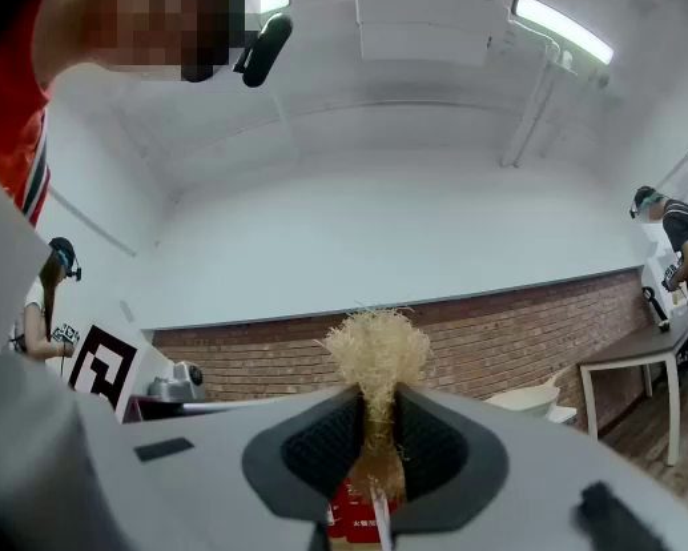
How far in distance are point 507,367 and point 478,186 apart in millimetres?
1582

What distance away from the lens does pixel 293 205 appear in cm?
173.2

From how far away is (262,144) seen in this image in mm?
1849

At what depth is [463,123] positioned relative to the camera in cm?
158.7

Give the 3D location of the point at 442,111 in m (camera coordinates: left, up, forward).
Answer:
(-0.899, 1.655, 1.520)

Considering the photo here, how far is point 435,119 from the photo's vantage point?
1.60 meters

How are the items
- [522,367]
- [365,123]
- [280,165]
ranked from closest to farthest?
[522,367]
[365,123]
[280,165]

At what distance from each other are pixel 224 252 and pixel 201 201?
0.96 metres

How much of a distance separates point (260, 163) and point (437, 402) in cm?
253.5

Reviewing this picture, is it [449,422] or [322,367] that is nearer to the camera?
[449,422]

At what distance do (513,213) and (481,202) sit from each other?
31.6 cm

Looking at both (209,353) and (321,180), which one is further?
(321,180)

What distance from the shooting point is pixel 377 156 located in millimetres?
1870

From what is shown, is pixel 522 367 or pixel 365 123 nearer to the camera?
pixel 522 367

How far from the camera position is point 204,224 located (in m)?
1.87

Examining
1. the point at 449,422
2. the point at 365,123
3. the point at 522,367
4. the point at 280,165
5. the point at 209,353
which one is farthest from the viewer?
the point at 280,165

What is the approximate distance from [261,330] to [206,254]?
2.914ft

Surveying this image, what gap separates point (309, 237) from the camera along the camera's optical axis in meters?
1.55

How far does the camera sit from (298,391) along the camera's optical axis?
1214mm

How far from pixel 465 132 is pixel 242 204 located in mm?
2430

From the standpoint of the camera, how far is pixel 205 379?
1.35m

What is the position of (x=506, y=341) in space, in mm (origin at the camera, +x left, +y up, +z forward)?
(-1126, -464, 1082)

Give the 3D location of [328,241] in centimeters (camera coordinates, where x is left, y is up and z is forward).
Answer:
(12.2, 25.4, 150.8)
